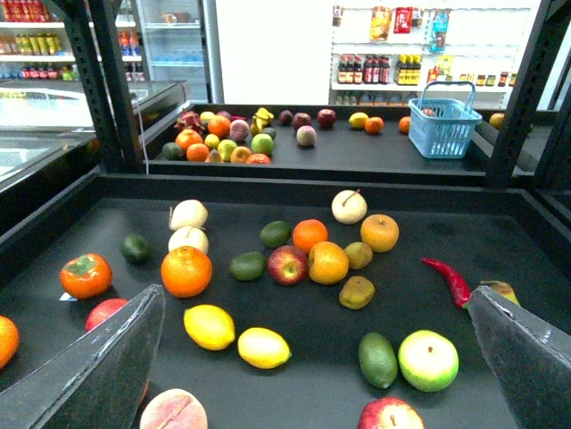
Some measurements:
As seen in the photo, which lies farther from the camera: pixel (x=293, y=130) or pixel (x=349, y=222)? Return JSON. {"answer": "pixel (x=293, y=130)"}
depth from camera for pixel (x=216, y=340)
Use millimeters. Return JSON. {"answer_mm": 571}
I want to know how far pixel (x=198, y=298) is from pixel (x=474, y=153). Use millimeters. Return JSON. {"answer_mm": 1129}
